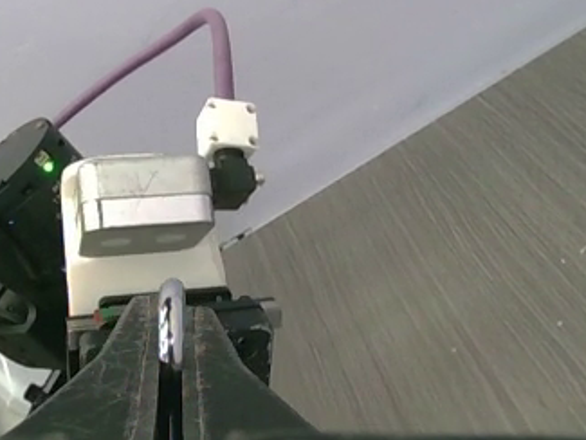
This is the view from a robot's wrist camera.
(1) Work out how far pixel (457, 42) is from the camera's viewpoint. Answer in millimeters. Roughly is fine. Don't use digits.
Solution: seven hundred sixty-seven millimetres
(2) What's the distance to pixel (224, 128) from the camera position in millimeters? Roughly is fine. Don't use digits.
Solution: two hundred thirty-three millimetres
(3) how far away is pixel (581, 132) from the camera in this shot
Answer in millimeters. Roughly is fine. Don't use digits.
Solution: six hundred twenty-five millimetres
(4) Estimate depth: pixel (246, 190). Answer in millimeters. Roughly is fine. Don't use digits.
Solution: two hundred twenty-nine millimetres
